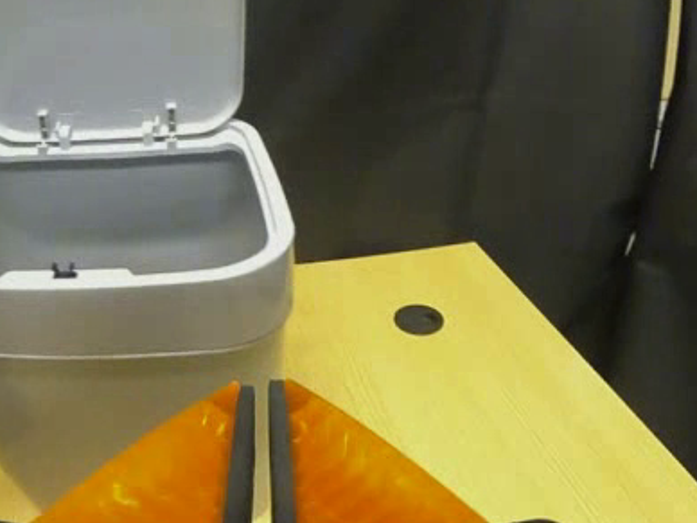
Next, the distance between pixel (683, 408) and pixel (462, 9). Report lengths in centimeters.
65.3
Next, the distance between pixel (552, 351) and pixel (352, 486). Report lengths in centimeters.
52.5
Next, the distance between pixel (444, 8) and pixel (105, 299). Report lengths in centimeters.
52.6
